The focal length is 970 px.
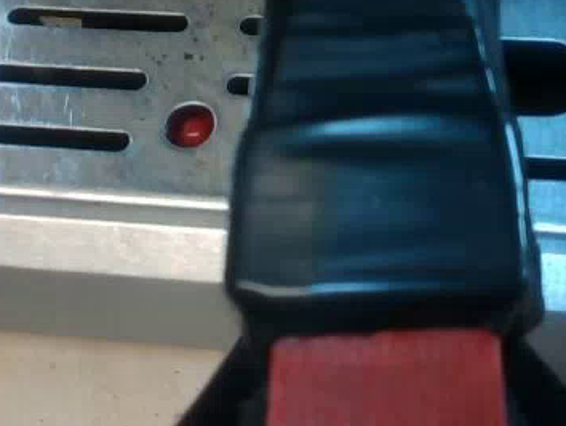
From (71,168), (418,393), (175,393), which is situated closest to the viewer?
(418,393)

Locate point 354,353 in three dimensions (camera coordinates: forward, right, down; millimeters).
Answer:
(85, 6, 12)

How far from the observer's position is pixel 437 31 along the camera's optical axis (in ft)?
0.321

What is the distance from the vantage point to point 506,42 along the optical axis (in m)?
0.205

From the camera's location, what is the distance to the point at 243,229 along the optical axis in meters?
0.090

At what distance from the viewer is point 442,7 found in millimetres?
99

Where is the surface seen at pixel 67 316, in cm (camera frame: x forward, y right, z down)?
(22.2, -4.7, 2.3)

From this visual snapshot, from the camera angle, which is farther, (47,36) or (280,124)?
(47,36)

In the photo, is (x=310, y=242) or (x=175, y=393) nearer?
(x=310, y=242)

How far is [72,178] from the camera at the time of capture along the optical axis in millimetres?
209

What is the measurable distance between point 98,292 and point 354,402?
0.445 ft

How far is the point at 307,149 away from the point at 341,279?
13 mm

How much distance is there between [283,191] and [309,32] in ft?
0.059

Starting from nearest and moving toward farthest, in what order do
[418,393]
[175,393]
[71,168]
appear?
1. [418,393]
2. [71,168]
3. [175,393]

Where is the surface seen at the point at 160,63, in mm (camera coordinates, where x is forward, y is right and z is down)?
(219, -27, -33)

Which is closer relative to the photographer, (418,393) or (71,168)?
(418,393)

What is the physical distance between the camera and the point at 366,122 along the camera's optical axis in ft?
0.304

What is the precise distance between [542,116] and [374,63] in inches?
4.39

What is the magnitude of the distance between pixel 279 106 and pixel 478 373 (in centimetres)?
3.2

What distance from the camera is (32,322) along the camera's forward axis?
0.747 ft

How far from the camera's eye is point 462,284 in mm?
85

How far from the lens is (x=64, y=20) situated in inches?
9.01
